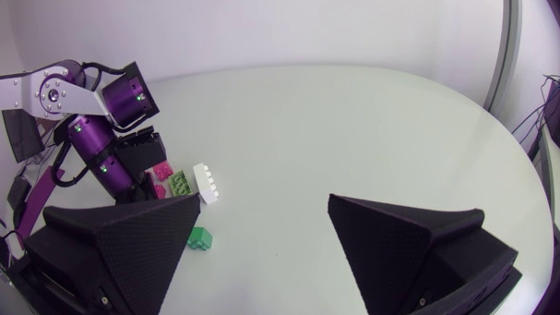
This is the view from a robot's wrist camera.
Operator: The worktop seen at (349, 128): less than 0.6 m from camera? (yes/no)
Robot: yes
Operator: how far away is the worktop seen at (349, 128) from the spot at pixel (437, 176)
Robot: It comes to 19.8 cm.
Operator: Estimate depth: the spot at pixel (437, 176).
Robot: Maybe 28.6 cm.
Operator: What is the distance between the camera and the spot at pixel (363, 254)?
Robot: Maybe 7.8 cm.
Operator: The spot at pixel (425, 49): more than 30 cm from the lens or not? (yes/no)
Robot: yes
